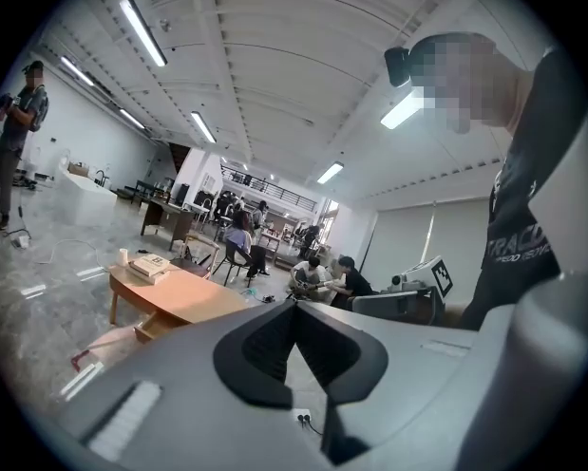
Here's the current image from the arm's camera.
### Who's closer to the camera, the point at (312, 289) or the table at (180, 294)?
The table at (180, 294).

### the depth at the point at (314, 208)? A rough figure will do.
18 feet.

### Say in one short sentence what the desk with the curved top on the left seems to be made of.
It seems to be made of wood, or something with a wood-like finish.

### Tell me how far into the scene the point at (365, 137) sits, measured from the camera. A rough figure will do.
6 feet.

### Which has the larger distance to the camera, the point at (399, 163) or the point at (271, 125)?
The point at (271, 125).

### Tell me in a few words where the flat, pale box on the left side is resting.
On top of the orange-brown desk.

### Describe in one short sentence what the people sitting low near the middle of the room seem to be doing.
They seem to be sitting close together and working on something with their hands.

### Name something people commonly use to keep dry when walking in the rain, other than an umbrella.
A raincoat.

